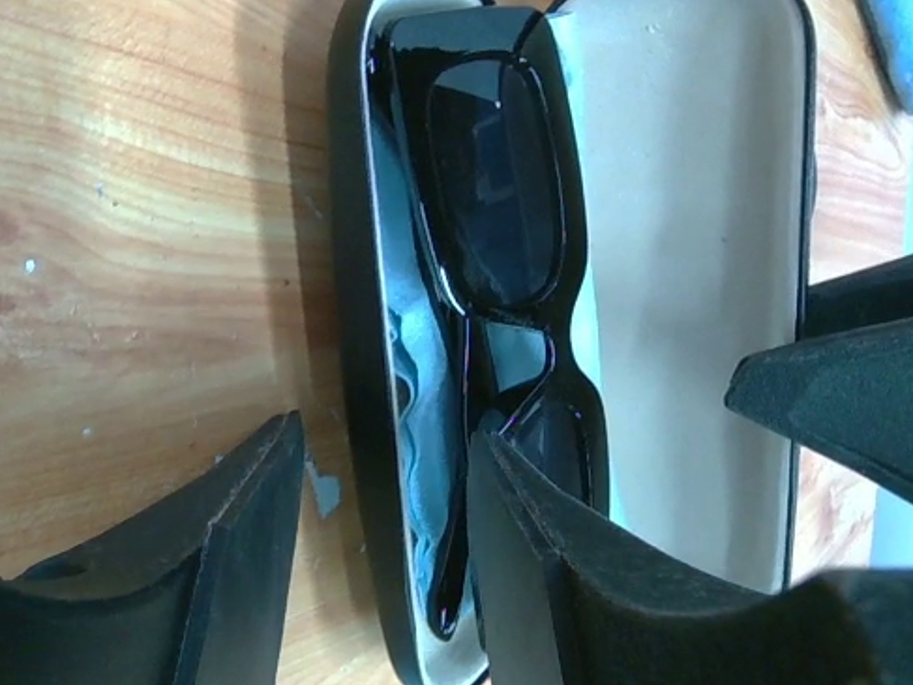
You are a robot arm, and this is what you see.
**Question:** How far ahead of the fingertips, in the direction they point, is the case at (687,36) (centimetres)?
**Answer:** 7.3

**Question:** Please check if the fingers are aligned to the case within 3.7 cm. Answer yes or no.
**Answer:** No.

